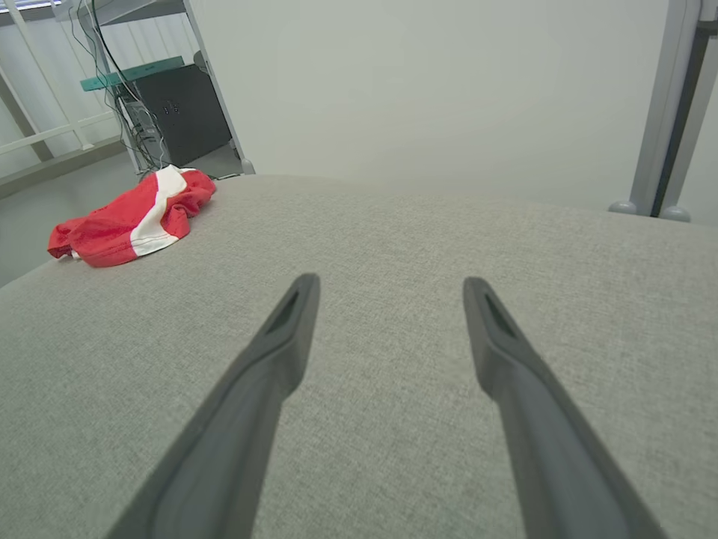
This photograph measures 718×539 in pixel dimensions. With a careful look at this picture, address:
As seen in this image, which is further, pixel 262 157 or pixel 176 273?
pixel 262 157

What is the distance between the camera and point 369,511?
15.1 cm

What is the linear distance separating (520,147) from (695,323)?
0.478m

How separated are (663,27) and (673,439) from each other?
0.517 metres

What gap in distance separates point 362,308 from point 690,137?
52.8 cm

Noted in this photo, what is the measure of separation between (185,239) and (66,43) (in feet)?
10.083

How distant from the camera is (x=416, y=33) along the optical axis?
59.7 cm

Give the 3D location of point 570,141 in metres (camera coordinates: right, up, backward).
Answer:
(0.330, 0.201, -0.535)

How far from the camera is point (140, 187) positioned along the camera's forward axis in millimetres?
492

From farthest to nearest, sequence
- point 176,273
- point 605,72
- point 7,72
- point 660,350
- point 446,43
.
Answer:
point 7,72 > point 446,43 > point 605,72 > point 176,273 > point 660,350

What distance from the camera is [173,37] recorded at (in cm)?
255.6

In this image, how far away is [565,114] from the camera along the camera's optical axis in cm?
52.1

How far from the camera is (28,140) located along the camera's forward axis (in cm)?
251.3

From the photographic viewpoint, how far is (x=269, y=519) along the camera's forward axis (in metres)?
0.160

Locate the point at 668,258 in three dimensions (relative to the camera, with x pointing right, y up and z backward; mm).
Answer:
(221, 8, -236)

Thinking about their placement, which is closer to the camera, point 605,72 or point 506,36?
point 605,72

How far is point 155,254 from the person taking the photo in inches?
15.60

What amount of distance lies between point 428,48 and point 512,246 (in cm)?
47.7

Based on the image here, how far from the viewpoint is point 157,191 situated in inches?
18.99

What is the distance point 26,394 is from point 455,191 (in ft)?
2.185

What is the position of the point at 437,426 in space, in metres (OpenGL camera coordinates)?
(0.037, -0.074, -0.171)

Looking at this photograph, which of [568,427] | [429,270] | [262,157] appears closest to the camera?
[568,427]
